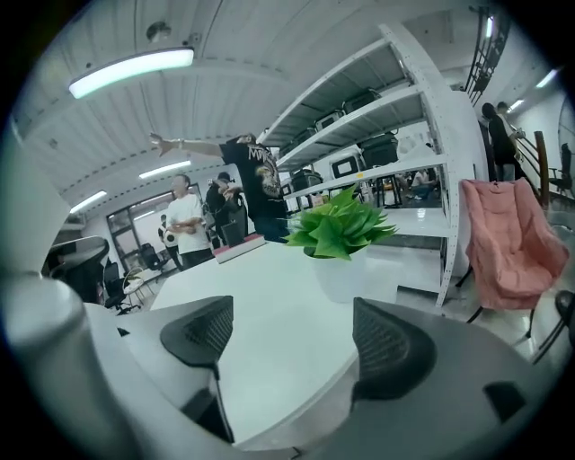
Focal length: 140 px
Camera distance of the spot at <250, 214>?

About 116.8 centimetres.

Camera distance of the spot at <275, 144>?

About 194.6 centimetres.

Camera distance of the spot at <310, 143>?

About 118.1 centimetres.

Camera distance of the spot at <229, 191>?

About 117.2 centimetres.

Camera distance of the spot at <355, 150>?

About 98.6 centimetres.

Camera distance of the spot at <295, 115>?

About 134.7 centimetres.

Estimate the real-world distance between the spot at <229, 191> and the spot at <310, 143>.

About 89.8 centimetres.

